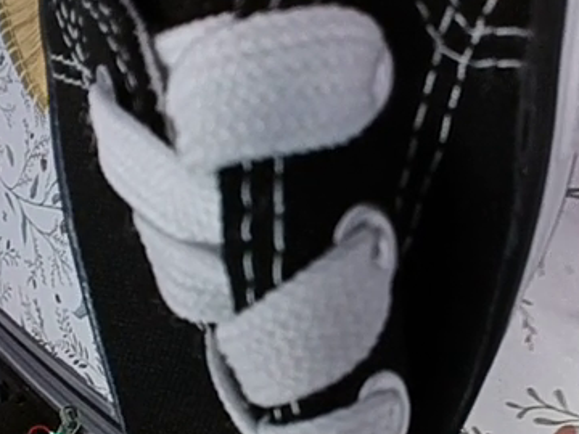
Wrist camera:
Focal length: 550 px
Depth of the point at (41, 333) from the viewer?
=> approximately 16.6 in
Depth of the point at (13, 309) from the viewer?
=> approximately 18.0 in
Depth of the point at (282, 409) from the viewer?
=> approximately 2.2 in
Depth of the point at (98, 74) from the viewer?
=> approximately 2.5 in
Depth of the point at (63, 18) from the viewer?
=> approximately 2.7 in
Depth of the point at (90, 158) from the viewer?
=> approximately 3.2 in
